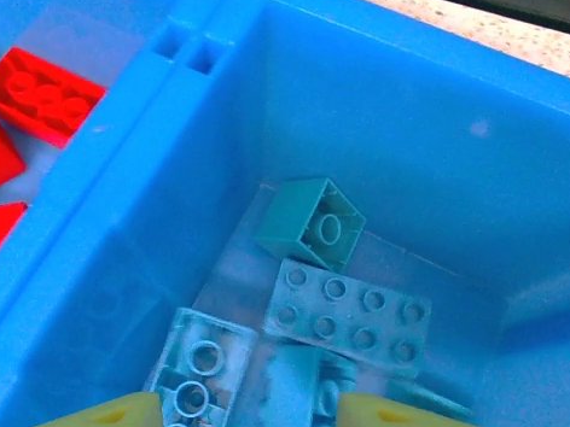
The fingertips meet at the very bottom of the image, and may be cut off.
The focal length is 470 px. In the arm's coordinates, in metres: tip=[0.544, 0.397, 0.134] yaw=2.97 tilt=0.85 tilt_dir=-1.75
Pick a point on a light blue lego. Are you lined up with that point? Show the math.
Light blue lego: pixel (204, 361)
Where the gripper would land if it went straight down: (248, 424)
Offset right in the image ≈ -0.016 m
Offset up in the image ≈ 0.024 m
Image right, in the arm's axes = (cos(yaw), sin(yaw)) = (cos(2.97), sin(2.97)) = (-0.985, 0.171)
Image up, in the arm's axes = (-sin(yaw), cos(yaw)) = (-0.171, -0.985)
Move = offset right * image right + offset up * image up = -0.016 * (-0.985, 0.171) + 0.024 * (-0.171, -0.985) = (0.012, -0.026) m
New position = tip + move = (0.544, 0.397) + (0.012, -0.026) = (0.556, 0.371) m
Length of the move = sqrt(0.012^2 + (-0.026)^2) = 0.029 m
Lined up (within 0.02 m)? 0.029 >= 0.02, so no
